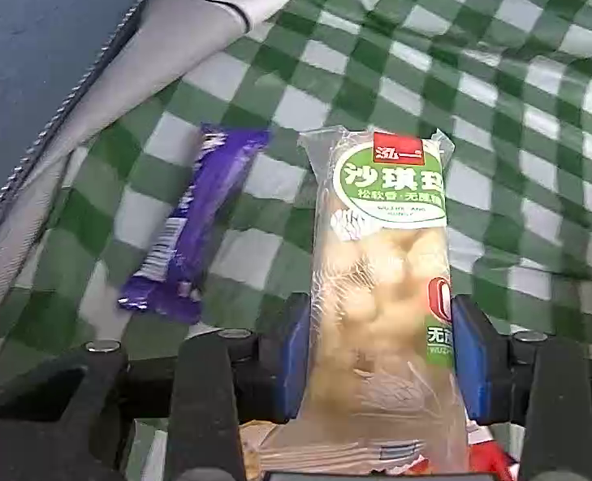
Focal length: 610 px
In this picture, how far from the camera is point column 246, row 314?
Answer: About 299 millimeters.
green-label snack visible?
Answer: Yes.
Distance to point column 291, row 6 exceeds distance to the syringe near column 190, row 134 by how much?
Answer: Can't see any syringe.
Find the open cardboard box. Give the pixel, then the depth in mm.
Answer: No open cardboard box visible.
